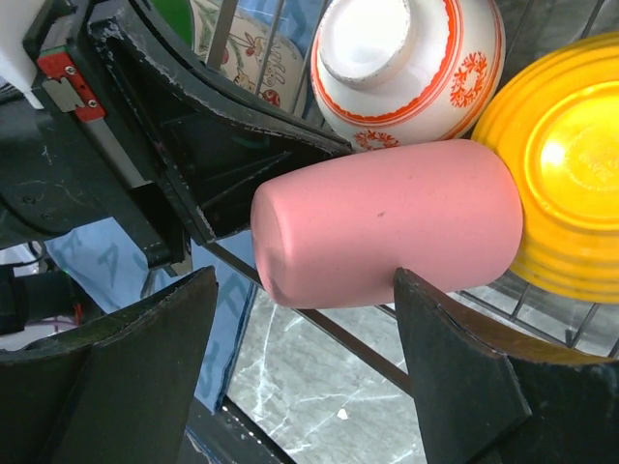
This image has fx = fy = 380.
- If this image were displayed normally, would the patterned bowl at (407, 72) show up on the left or right half?
- Right
- Where would the pink cup land, bottom or top, once the image is given a quarter-turn clockwise?
- Bottom
